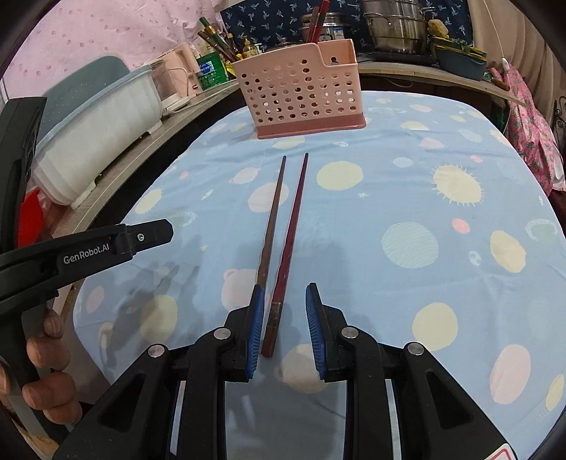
Looking through the camera, the pink perforated utensil holder at pixel 301,95 is about 11 in away.
The spot at pixel 283,115 lies at roughly 12 in from the camera.
In this photo, of the spot at pixel 273,61 and the spot at pixel 264,150, the more distant one is the spot at pixel 264,150.
Depth-wise, of the spot at pixel 221,159 and the spot at pixel 193,235, the nearer is the spot at pixel 193,235.
The depth of the spot at pixel 258,234 is 8 in.
From the lens, the spot at pixel 174,247 is about 9 in away.
